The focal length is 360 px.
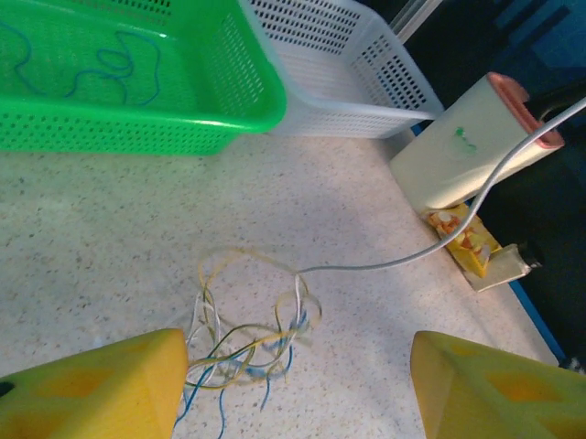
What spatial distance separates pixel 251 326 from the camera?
0.34 m

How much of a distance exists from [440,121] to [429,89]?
10.2cm

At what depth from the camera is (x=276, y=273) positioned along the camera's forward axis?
1.267ft

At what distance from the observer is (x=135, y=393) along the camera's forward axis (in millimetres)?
67

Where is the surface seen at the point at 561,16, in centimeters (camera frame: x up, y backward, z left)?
(33.3, -58.2, -44.2)

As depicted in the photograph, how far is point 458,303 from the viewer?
0.53 metres

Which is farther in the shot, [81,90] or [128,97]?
[128,97]

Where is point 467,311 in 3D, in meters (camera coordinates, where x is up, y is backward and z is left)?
(-0.139, -0.533, -0.263)

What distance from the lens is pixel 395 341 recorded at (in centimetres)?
42.6

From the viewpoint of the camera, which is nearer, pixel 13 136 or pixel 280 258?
pixel 13 136

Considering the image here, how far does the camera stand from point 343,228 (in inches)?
18.83

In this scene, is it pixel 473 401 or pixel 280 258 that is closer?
pixel 473 401

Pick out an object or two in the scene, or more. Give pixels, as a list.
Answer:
- yellow packet (462, 241)
- cables (248, 351)

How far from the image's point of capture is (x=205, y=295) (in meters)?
0.33

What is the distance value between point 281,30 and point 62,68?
1.162 feet

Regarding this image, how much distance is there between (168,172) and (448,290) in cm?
42.7

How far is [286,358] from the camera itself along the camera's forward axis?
0.34 metres

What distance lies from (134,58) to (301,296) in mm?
341
